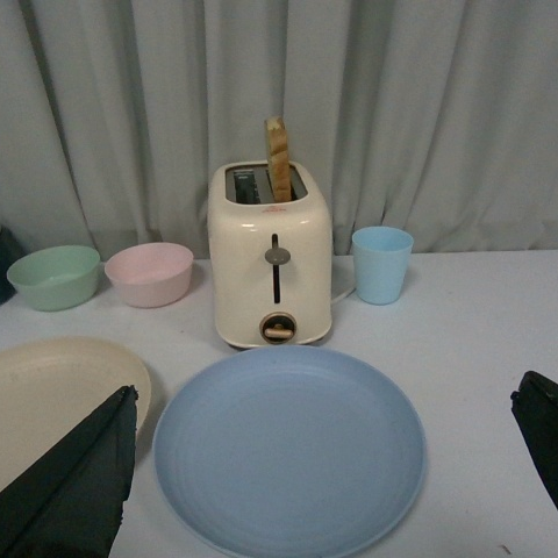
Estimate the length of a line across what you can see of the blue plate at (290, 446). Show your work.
Real span ≈ 22.1 cm
Opposite edges: (154, 452), (426, 452)
Span in the image = 426 − 154 = 272 px
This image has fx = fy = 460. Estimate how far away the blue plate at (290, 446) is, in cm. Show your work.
Depth = focal length × real span ÷ span in the image = 460 × 22.1 ÷ 272 = 37.4 cm
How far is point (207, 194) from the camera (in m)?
0.648
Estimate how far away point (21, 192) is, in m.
0.634
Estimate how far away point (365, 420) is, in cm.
42.2
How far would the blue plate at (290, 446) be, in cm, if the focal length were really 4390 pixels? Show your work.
Depth = focal length × real span ÷ span in the image = 4390 × 22.1 ÷ 272 = 356.7 cm
